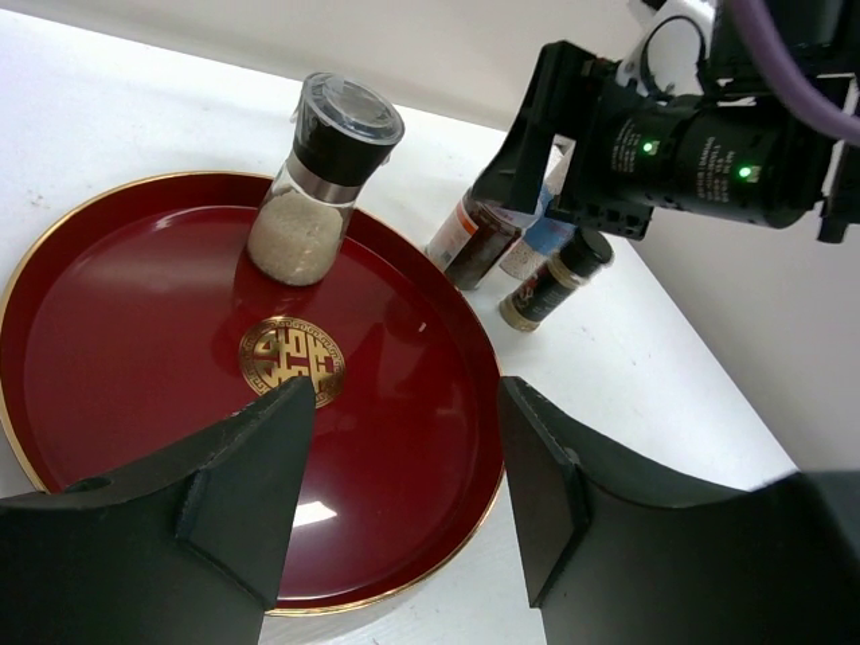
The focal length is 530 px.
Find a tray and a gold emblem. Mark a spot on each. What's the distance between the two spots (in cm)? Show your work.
Tray: at (144, 328), depth ~ 29.9 cm
Gold emblem: at (282, 348), depth ~ 33.8 cm
Difference across the image ~ 7.1 cm
Depth difference = 33.8 - 29.9 = 3.9 cm
Straight-line distance = sqrt(difference across the image**2 + depth difference**2) = sqrt(7.1**2 + 3.9**2) = 8.1 cm
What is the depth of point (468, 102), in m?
0.713
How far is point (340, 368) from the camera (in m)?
0.350
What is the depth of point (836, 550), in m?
0.034
